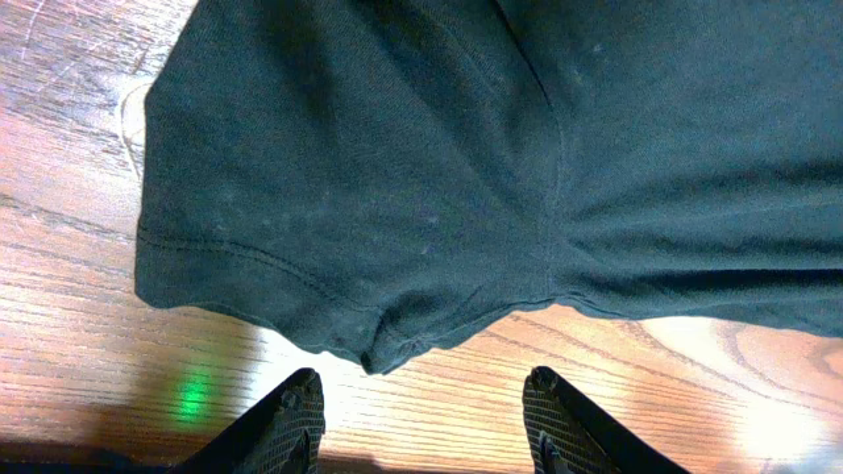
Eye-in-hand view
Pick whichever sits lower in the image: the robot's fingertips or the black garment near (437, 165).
the robot's fingertips

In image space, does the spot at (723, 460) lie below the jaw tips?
yes

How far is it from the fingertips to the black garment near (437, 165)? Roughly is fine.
about 0.07 m

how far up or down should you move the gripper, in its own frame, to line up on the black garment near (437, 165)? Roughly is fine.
0.03 m up

